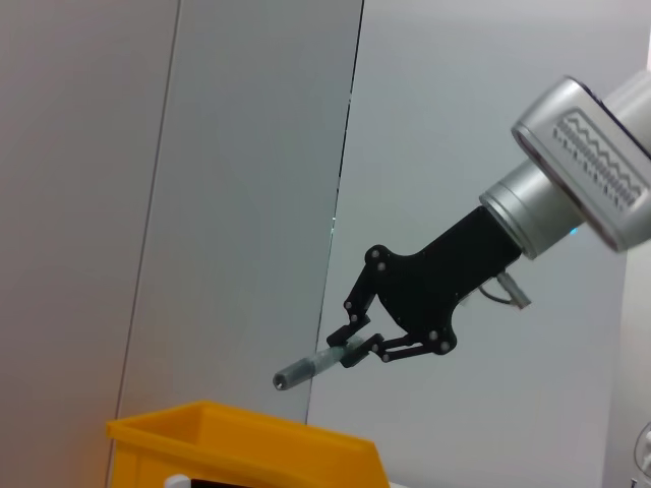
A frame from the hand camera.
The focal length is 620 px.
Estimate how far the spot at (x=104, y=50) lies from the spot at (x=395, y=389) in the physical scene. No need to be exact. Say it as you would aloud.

fifty-nine centimetres

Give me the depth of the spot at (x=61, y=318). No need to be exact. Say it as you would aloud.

forty-nine centimetres

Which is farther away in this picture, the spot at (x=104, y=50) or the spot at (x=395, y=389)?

the spot at (x=395, y=389)

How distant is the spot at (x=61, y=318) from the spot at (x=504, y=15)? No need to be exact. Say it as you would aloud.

seventy-two centimetres

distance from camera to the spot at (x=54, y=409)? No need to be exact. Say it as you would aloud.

fifty centimetres

